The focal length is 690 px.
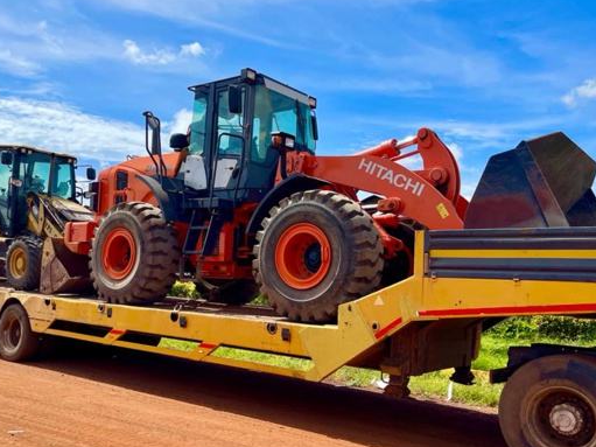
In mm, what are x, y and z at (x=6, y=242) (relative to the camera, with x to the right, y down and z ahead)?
(-5375, 341, 12532)

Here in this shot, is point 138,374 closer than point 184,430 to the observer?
No

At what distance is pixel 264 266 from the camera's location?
7.35 m

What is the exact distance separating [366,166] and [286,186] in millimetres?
974

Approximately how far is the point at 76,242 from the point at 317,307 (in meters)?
4.63

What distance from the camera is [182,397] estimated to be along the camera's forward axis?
26.3 ft

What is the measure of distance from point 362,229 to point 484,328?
6.34 feet

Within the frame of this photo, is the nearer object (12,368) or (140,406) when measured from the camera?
(140,406)

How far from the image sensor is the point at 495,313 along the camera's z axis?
555cm

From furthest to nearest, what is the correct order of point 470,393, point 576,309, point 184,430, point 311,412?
point 470,393, point 311,412, point 184,430, point 576,309

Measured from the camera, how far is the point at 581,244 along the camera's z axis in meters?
5.23

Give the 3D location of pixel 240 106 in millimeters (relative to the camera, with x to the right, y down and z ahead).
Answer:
(-664, -1349, 8056)

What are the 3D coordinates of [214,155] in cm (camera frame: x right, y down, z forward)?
(-106, -85, 873)

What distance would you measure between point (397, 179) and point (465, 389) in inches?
144

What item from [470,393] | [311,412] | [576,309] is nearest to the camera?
[576,309]

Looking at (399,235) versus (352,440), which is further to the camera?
(399,235)

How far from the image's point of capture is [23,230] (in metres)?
12.8

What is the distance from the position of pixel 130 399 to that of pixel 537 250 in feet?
15.5

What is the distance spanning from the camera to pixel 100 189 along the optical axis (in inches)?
434

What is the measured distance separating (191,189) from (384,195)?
2.82m

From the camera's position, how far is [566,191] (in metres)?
6.88

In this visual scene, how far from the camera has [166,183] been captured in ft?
29.5

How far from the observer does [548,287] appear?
534 centimetres
